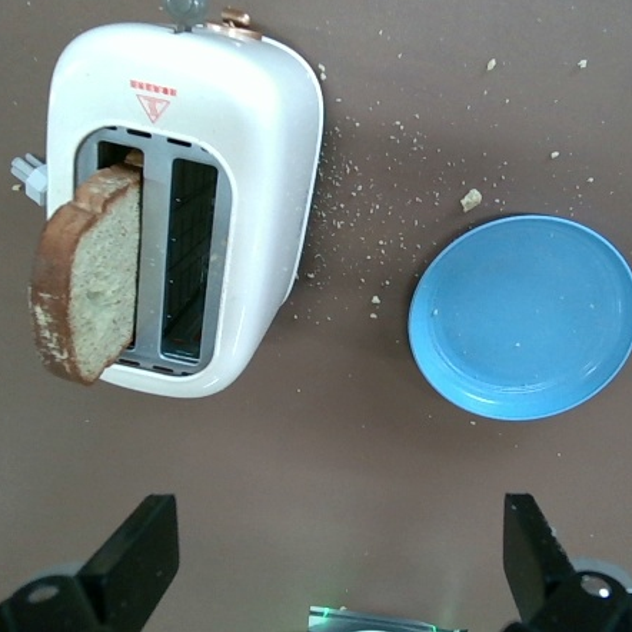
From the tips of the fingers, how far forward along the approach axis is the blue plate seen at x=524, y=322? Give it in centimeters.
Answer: 33.7 cm
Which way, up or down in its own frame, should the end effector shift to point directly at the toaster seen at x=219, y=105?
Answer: Up
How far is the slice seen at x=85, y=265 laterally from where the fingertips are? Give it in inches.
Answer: Left 5.2 in
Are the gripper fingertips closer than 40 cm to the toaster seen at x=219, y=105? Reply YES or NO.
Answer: YES
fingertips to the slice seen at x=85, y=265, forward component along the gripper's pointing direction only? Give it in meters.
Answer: 0.111 m
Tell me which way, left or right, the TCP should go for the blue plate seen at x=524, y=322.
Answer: Right
